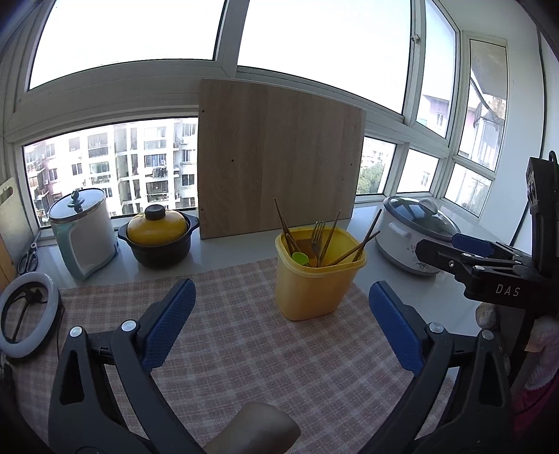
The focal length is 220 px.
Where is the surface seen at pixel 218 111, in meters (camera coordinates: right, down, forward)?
(-0.144, -0.259, 0.447)

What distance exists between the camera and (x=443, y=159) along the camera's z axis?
49.42 inches

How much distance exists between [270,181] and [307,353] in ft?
1.428

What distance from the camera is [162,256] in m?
0.402

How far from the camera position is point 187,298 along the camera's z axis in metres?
0.102

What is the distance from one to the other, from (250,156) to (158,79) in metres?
0.315

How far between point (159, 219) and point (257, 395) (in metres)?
0.384

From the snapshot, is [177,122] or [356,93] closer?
[177,122]

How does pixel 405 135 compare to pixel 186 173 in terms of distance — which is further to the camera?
pixel 405 135

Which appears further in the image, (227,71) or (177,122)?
(177,122)

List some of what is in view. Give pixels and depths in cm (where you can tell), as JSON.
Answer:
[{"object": "yellow container", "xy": [314, 290], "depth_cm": 31.7}, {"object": "big wooden board", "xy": [280, 161], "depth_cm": 57.4}, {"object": "ring light", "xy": [28, 314]}, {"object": "checked cloth", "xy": [245, 349], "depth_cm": 30.0}, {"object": "kettle", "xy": [84, 231]}, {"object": "yellow-lidded pot", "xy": [157, 234], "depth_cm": 39.5}]

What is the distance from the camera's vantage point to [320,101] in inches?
21.94

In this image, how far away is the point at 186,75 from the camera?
39.3cm

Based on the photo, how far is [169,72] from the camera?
0.371 m

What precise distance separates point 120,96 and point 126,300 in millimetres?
452

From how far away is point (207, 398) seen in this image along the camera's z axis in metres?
0.213

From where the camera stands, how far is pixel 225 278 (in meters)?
0.439

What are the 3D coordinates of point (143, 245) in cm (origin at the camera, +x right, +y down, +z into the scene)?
(-28.0, 4.9, 37.7)
